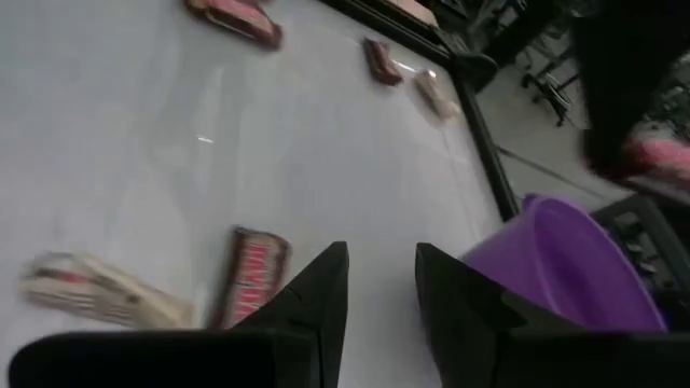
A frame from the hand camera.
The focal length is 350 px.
1. If the arm is centered on the pale twisted candy near 98,291 and needs to be centered on the brown bar near 253,271, does it move left or right in the camera view?
right
2. If the robot turned its wrist camera as little as possible so that the pale twisted candy near 98,291 ended up dead centre, would it turn right or left?
left
3. To tap the brown bar near 253,271 on the edge farthest from the gripper, which edge should the gripper aim for, right or left as seen by the camera?
left
